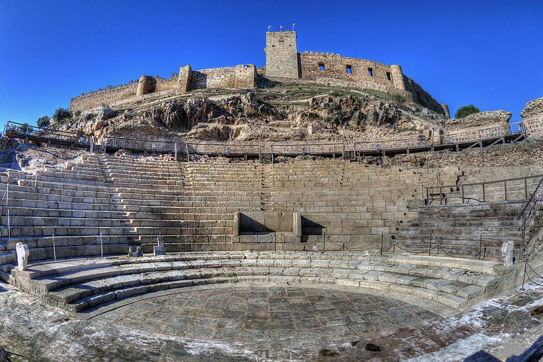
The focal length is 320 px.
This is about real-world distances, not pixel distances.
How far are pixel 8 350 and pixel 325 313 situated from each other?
4161mm

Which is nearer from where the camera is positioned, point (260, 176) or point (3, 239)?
point (3, 239)

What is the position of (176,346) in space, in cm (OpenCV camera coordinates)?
(-118, 206, 400)

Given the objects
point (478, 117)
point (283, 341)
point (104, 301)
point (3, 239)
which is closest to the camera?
point (283, 341)

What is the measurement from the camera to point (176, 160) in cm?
1903

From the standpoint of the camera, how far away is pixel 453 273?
6.50m

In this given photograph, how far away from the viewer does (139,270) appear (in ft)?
23.2

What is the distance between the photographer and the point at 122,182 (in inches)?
505

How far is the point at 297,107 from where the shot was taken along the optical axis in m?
33.8

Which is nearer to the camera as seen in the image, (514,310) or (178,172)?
(514,310)

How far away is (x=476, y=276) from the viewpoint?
616cm

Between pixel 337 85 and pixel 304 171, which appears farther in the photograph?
pixel 337 85

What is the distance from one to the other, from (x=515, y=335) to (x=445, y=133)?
80.9 ft

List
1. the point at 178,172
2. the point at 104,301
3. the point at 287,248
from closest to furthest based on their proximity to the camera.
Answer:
the point at 104,301, the point at 287,248, the point at 178,172

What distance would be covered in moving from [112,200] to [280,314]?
8178 millimetres

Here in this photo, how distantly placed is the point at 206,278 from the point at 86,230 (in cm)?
410

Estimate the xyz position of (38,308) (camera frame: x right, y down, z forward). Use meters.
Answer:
(-3.58, 1.95, 4.95)

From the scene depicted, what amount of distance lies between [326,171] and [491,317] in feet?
40.2

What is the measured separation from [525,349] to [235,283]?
16.4 ft

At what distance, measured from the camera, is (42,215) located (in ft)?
28.5

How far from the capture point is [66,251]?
25.6 ft

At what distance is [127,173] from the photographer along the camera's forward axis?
1390cm

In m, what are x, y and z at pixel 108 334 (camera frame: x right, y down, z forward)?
(-2.17, 2.04, 4.30)
